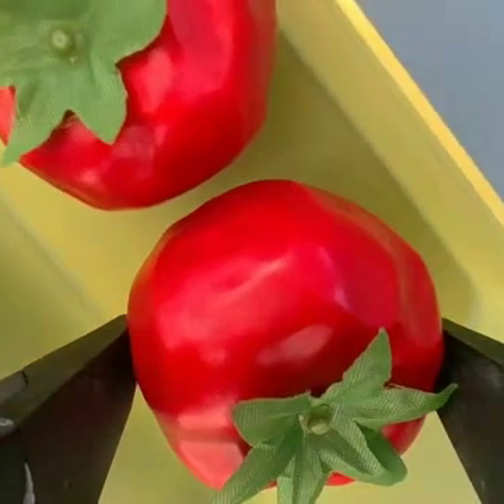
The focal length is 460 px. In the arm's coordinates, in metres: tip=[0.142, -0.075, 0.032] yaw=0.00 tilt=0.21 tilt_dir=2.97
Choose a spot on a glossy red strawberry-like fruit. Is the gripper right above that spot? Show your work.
Glossy red strawberry-like fruit: pixel (284, 329)
Where the gripper would land: (267, 336)
Offset right in the image ≈ 0.007 m
Offset up in the image ≈ 0.017 m
Image right, in the arm's axes = (cos(yaw), sin(yaw)) = (cos(0.00), sin(0.00)) = (1.000, 0.000)
Image up, in the arm's axes = (-sin(yaw), cos(yaw)) = (0.000, 1.000)
Move = offset right × image right + offset up × image up = 0.007 × (1.000, 0.000) + 0.017 × (0.000, 1.000) = (0.007, 0.017) m
Goal = tip + move = (0.142, -0.075) + (0.007, 0.017) = (0.149, -0.058) m
Distance to move = √(0.007² + 0.017²) = 0.018 m
Lined up (within 0.02 m)? 0.018 < 0.02, so yes
